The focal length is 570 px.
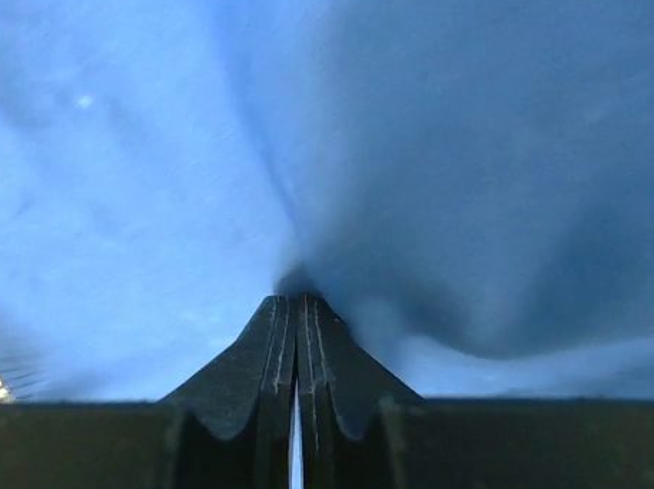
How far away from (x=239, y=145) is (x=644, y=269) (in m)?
0.087

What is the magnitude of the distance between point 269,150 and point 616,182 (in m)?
0.068

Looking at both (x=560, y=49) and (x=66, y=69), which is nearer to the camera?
(x=560, y=49)

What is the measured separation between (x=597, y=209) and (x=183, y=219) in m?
0.093

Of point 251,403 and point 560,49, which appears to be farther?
point 560,49

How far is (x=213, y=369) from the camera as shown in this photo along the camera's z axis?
3.56 inches

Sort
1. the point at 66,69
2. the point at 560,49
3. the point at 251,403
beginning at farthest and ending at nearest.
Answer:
the point at 66,69
the point at 560,49
the point at 251,403

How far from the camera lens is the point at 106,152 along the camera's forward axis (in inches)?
5.19

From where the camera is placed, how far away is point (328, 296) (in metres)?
0.139

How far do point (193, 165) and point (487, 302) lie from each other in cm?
7.4

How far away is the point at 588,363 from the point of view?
136mm

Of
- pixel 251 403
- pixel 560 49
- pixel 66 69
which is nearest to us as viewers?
pixel 251 403

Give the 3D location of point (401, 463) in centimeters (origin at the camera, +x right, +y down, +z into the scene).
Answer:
(0.4, 1.1, 3.0)

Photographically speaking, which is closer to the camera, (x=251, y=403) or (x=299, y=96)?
(x=251, y=403)

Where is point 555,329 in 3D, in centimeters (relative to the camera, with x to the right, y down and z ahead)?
(5.2, 1.9, 13.1)

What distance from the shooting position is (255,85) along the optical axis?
0.367 feet

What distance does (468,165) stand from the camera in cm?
11.3

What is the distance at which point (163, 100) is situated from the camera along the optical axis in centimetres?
12.0

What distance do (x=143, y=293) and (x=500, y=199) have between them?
102mm

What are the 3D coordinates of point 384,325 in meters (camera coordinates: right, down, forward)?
(0.014, 0.020, 0.142)

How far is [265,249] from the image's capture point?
0.137 m

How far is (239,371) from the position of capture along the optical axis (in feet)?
0.293

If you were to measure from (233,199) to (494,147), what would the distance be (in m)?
0.058
